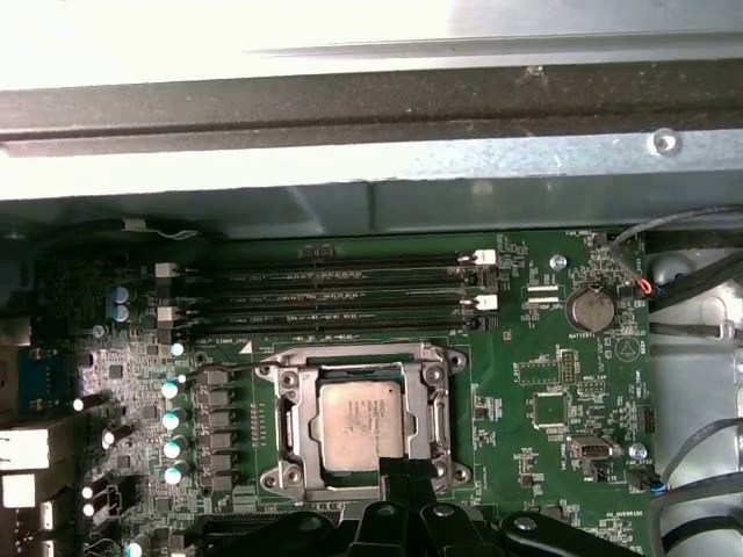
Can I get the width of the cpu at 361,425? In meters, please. 0.041 metres
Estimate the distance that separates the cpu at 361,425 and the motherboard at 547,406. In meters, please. 0.092 metres
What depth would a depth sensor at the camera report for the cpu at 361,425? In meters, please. 0.217 metres
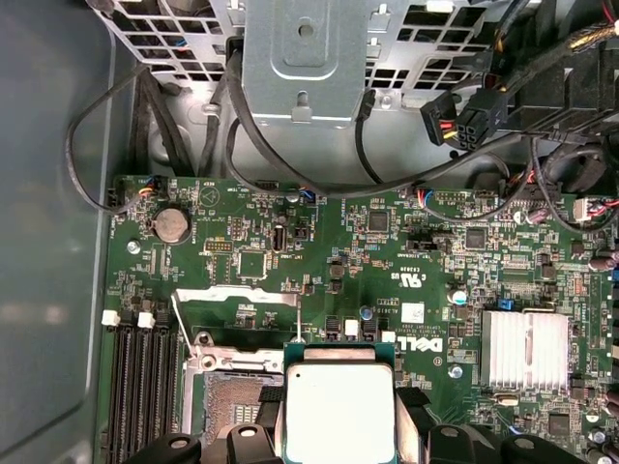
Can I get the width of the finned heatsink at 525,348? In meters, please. 0.046 metres
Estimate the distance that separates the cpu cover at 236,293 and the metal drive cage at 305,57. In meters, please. 0.137 metres
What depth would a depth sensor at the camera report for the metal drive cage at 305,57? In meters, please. 0.150 metres
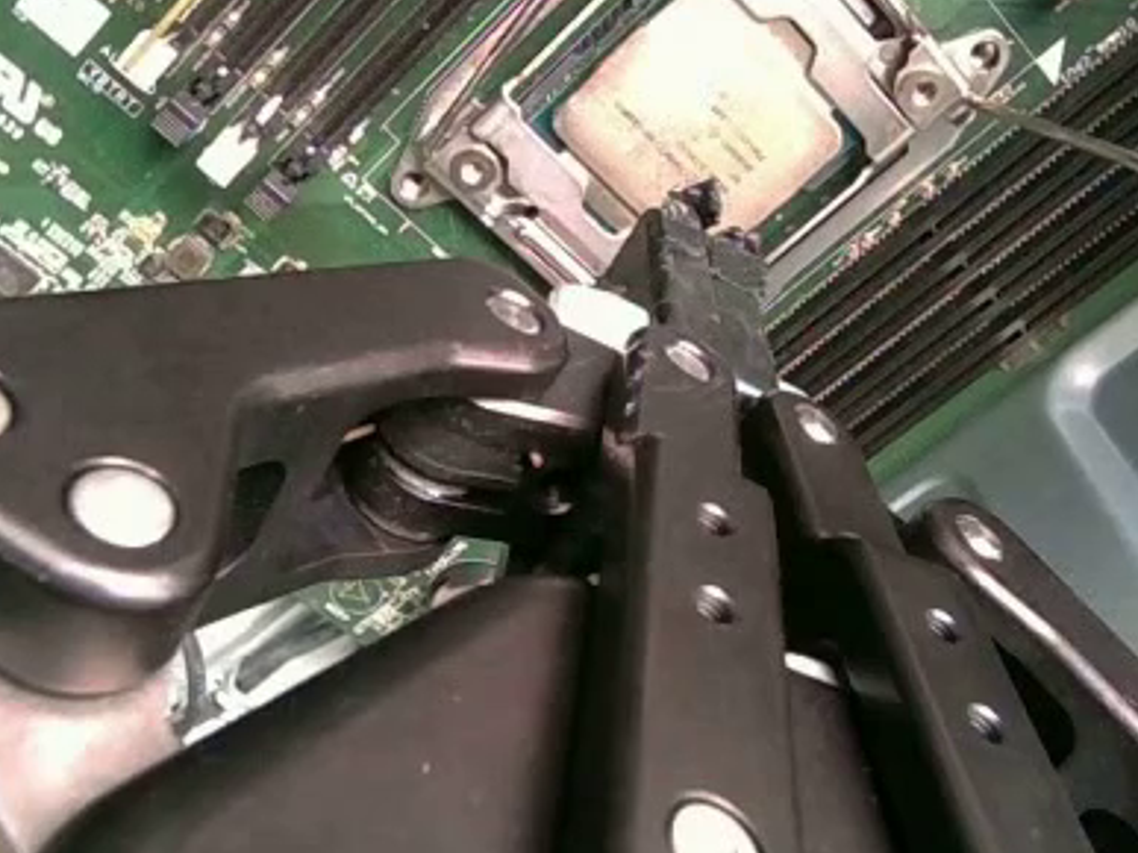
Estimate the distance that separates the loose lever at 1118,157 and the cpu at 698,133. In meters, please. 0.082 metres
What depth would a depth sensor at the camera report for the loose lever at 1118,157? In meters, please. 0.223 metres
